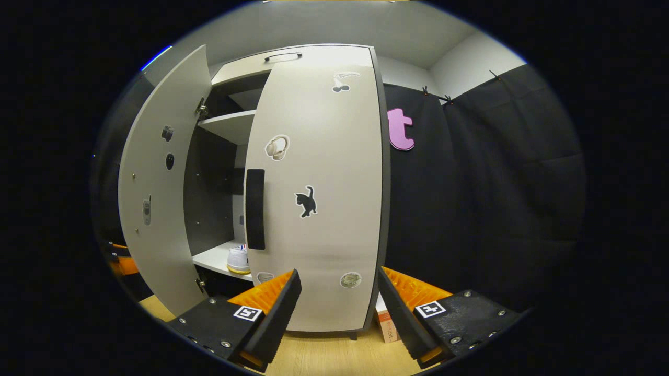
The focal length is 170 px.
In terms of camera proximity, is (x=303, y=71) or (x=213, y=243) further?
(x=213, y=243)

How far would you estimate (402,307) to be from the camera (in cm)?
7.0

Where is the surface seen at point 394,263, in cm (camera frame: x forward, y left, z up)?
(64.2, -26.4, -35.9)

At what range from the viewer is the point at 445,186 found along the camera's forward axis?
0.688m

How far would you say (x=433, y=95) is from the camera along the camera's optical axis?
0.759 metres

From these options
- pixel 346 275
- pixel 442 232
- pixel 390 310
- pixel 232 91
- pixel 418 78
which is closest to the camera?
pixel 390 310

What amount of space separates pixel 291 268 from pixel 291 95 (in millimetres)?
383

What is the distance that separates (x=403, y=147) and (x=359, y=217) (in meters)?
0.571

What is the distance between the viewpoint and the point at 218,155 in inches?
19.29

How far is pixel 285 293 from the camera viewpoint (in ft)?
0.314

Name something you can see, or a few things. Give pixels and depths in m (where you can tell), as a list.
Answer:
- white shoe (238, 259): 0.343 m
- small box (387, 324)
- light wooden table (324, 357)
- shoe cabinet (230, 79)

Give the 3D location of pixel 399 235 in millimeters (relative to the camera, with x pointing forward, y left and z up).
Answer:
(654, -278, -210)

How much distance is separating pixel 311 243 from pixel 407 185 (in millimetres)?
558

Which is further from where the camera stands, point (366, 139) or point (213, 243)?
point (213, 243)

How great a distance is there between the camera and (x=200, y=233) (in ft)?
1.310

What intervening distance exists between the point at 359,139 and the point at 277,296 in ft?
0.945

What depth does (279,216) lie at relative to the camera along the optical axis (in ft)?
0.870

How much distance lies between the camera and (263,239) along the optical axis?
0.228 m
